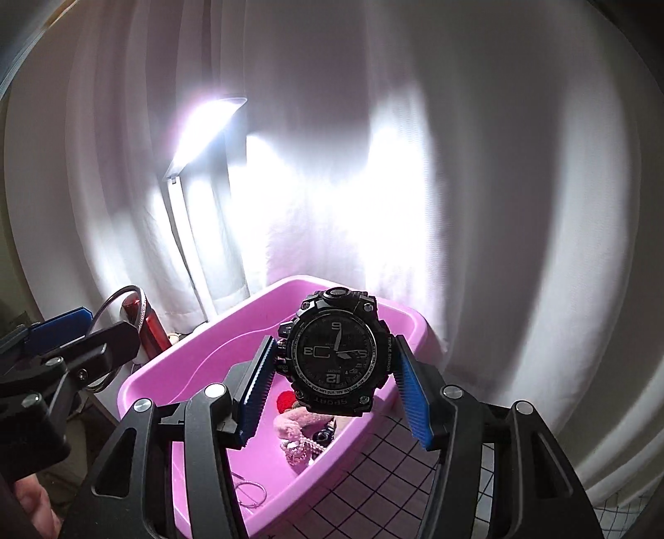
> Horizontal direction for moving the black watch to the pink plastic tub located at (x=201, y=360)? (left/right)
Left.
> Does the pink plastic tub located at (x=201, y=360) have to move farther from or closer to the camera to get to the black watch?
Closer.
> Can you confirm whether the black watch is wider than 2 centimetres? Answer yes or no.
Yes.
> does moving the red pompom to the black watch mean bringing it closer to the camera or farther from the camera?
Closer.
